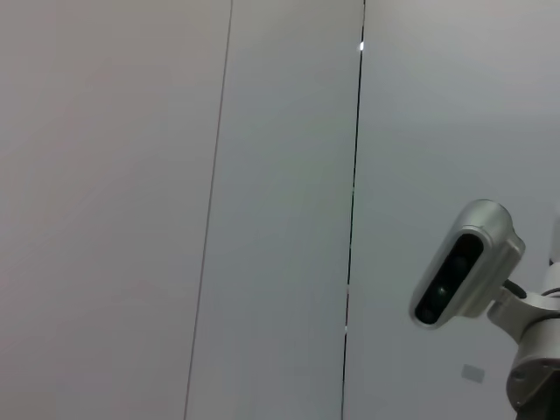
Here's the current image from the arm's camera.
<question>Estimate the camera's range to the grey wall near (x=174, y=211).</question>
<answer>551 mm</answer>
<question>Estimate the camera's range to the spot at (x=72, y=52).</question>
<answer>455 mm</answer>
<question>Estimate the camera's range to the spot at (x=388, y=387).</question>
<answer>833 mm</answer>
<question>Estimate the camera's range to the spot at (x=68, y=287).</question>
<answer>446 mm</answer>
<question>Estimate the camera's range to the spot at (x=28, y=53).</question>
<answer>422 mm</answer>
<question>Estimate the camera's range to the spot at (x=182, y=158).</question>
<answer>562 mm</answer>
